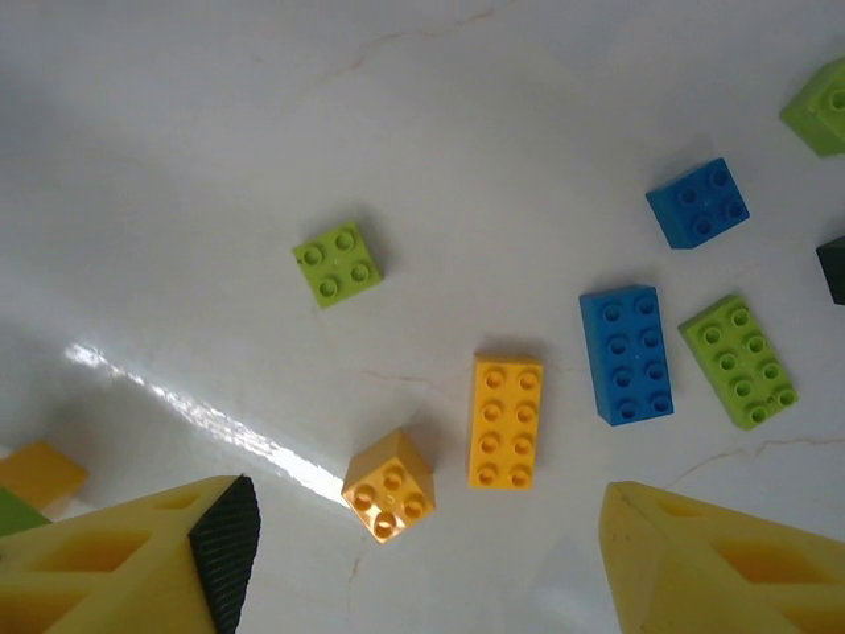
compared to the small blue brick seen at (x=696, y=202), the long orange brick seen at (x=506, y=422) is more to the left in this shot.
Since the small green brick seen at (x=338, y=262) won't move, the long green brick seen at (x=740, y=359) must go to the left in the image to meet it.
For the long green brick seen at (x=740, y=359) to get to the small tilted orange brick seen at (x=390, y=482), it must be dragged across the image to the left.
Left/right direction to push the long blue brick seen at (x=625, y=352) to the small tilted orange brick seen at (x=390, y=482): left.
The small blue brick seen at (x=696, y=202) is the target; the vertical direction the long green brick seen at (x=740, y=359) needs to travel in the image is up.
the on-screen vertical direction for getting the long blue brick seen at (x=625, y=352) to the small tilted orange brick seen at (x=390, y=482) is down
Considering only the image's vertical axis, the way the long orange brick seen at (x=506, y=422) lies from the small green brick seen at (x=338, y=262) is down.
